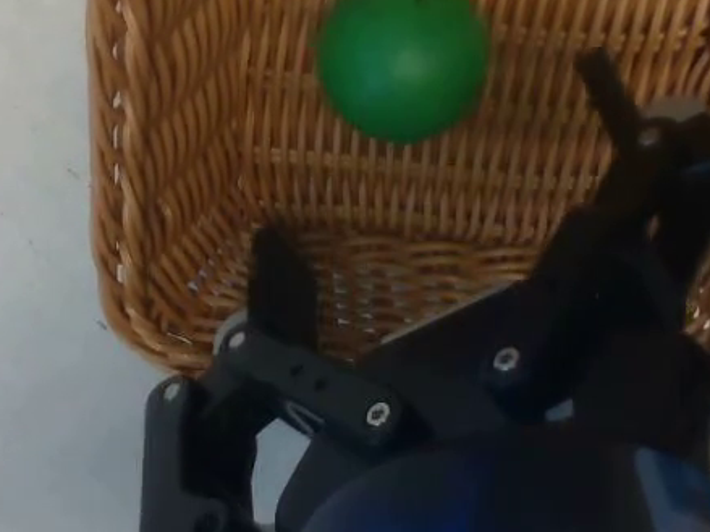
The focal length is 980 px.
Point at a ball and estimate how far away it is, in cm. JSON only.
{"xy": [405, 55], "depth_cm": 25.0}
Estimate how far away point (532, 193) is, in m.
0.311
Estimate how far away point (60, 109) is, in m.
0.314
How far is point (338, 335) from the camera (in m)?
0.310
